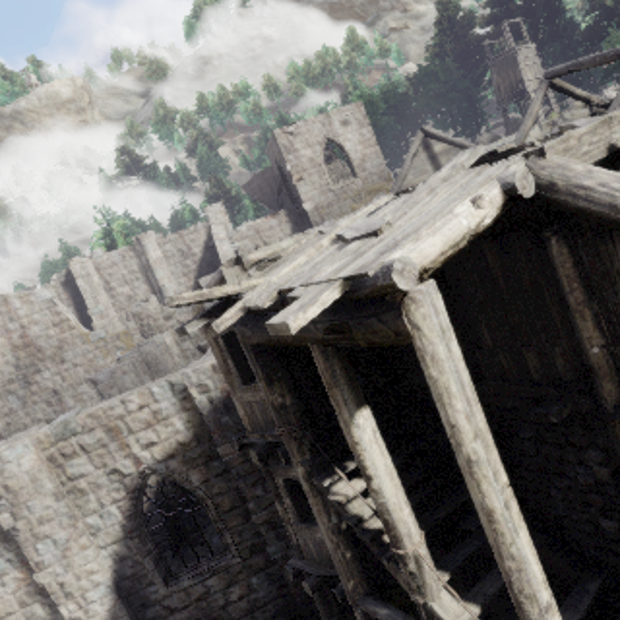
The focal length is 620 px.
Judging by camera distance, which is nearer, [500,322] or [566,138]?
[566,138]

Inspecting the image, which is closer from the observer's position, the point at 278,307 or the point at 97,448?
the point at 278,307

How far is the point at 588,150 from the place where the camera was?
22.4 ft

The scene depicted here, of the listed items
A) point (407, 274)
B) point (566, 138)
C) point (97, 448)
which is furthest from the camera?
point (97, 448)

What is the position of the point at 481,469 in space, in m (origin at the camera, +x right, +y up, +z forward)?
(1.75, -1.63, 6.03)

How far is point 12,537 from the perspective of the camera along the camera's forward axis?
53.7ft

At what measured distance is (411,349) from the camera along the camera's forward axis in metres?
10.2

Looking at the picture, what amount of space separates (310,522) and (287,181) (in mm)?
32535

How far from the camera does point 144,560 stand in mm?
16527

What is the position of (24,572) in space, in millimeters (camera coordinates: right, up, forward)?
(-6702, -6413, 16462)

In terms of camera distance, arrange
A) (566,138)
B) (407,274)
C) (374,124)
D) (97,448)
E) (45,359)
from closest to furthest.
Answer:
(407,274), (566,138), (97,448), (45,359), (374,124)

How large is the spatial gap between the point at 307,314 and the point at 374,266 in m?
0.80

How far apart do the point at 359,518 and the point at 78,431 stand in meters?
9.32

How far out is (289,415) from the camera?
394 inches

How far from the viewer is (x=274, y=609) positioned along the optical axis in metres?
16.9

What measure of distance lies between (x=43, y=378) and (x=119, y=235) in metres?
17.8

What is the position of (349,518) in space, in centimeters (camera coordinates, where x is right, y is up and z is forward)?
(64, -314, 925)

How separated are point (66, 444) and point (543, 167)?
44.5ft

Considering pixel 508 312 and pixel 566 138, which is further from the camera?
pixel 508 312

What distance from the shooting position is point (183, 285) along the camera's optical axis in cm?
4517

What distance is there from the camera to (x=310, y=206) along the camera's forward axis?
39947 mm

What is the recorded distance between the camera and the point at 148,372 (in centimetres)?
2943

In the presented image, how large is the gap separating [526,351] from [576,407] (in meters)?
1.00
